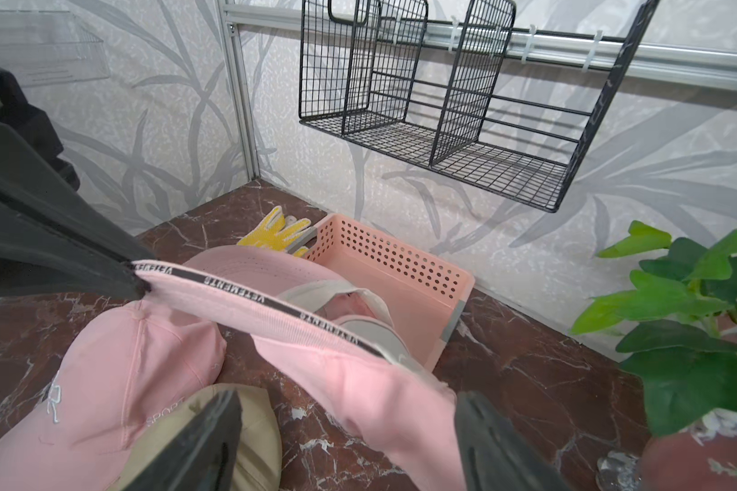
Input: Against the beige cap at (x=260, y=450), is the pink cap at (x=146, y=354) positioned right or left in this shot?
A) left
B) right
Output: A
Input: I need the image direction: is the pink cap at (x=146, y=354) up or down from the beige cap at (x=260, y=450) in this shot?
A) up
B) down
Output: A
